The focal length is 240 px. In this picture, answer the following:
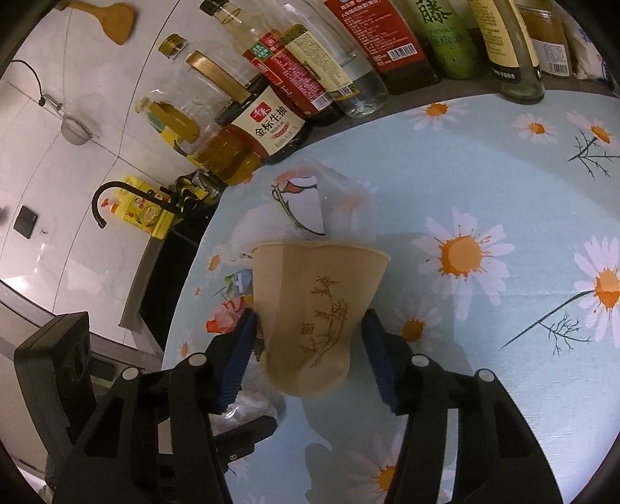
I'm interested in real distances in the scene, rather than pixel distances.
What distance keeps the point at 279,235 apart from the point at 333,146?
146mm

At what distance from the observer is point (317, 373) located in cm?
10.4

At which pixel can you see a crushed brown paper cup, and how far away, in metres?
(314, 310), 0.113 metres

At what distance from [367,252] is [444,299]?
2.08 inches

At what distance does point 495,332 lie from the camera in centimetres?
8.9

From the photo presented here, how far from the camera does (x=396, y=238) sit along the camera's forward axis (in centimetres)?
15.5

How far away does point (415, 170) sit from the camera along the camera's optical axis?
167 mm

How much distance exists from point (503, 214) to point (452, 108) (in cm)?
12.8

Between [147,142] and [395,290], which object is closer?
[395,290]

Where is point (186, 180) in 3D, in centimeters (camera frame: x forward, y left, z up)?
(53.7, 31.1, 19.7)

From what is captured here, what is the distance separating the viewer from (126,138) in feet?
1.636

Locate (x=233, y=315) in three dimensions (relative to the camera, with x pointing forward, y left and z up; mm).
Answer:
(154, 51, -39)

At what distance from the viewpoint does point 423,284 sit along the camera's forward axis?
0.425 feet

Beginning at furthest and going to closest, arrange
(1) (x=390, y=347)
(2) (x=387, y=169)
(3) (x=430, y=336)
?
(2) (x=387, y=169)
(3) (x=430, y=336)
(1) (x=390, y=347)

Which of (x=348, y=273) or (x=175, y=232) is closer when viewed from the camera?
(x=348, y=273)

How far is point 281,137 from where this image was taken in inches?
11.57

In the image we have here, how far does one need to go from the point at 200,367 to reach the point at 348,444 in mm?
106

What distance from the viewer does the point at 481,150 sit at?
5.13 inches
